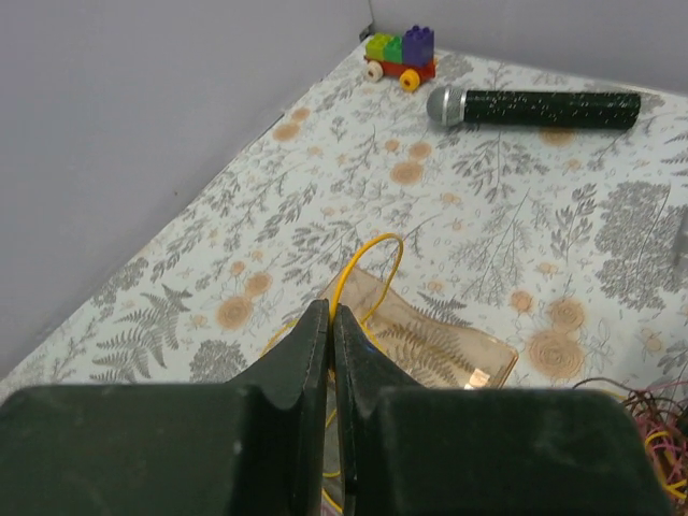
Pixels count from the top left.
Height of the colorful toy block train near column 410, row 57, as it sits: 7 cm
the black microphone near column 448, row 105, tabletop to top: 5 cm
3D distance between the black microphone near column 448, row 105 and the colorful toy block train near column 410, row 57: 12 cm
